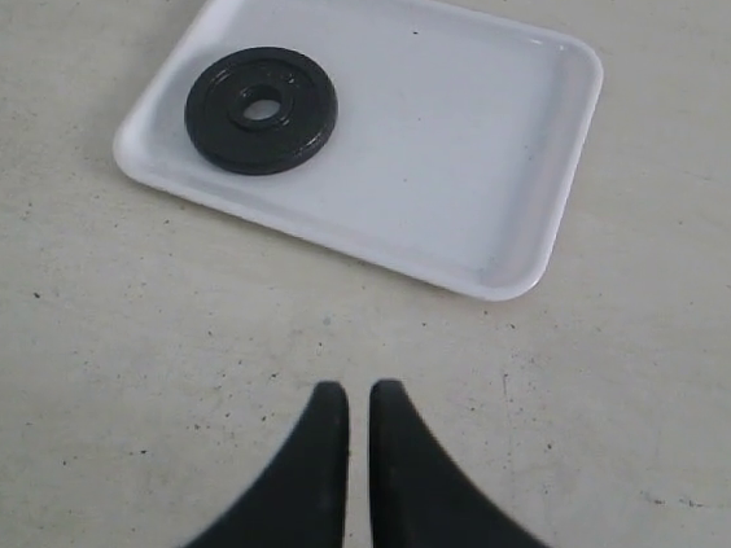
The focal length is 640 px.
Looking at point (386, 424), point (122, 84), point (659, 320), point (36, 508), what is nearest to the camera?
point (386, 424)

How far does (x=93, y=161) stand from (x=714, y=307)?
0.357m

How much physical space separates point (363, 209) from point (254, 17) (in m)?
0.169

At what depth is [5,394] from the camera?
0.324m

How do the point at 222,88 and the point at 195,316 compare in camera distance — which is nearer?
the point at 195,316

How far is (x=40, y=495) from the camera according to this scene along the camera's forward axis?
0.303 m

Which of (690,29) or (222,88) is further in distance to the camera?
(690,29)

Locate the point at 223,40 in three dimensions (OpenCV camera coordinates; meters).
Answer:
(-0.094, -0.155, 0.422)

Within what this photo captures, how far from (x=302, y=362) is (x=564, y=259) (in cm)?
15.1

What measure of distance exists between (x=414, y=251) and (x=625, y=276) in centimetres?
11.3

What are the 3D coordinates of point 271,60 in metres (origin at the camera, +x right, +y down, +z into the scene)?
(-0.058, -0.132, 0.391)

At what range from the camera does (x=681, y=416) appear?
0.311 metres

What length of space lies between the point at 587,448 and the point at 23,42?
0.426 meters

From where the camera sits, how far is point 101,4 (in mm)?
439

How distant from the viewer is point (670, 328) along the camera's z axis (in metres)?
0.330

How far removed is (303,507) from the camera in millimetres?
76

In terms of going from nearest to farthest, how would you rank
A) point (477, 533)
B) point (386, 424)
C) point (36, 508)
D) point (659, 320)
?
point (477, 533) < point (386, 424) < point (36, 508) < point (659, 320)

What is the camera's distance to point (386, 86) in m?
0.401

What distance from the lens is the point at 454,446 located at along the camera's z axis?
307 mm

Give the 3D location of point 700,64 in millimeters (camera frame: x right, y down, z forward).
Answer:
(212, -133, 404)

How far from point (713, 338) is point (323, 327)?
7.79 inches

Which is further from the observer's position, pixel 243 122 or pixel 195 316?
pixel 243 122

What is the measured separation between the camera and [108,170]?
380 mm
